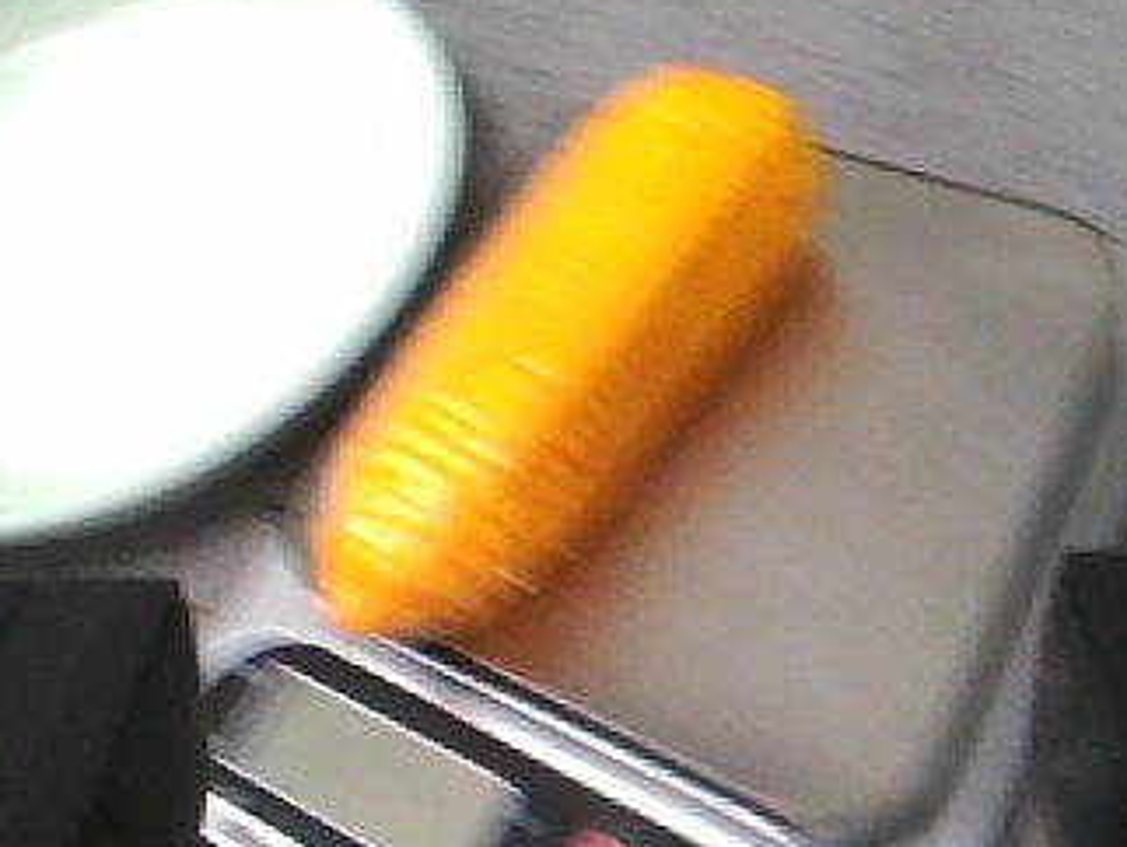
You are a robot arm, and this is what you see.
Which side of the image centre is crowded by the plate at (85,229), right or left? left
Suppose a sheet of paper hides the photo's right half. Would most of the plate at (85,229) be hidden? no
